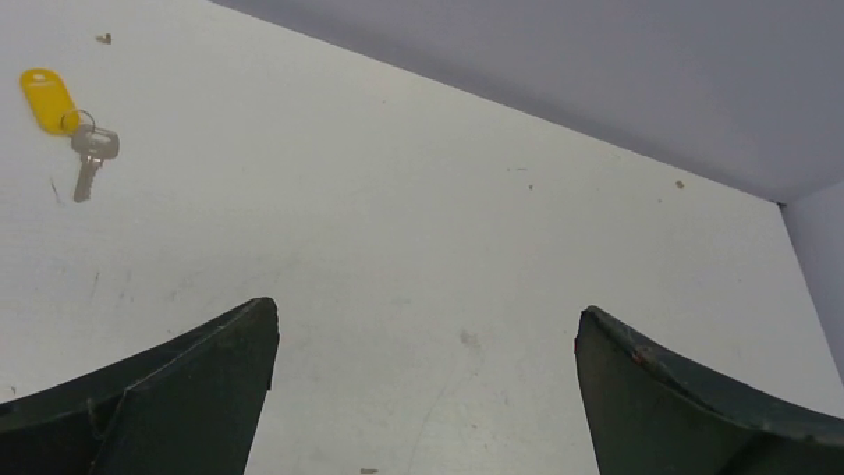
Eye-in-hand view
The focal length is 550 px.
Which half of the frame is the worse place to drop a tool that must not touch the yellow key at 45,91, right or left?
left

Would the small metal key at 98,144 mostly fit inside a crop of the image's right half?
no

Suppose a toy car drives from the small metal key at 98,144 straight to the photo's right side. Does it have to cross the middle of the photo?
yes

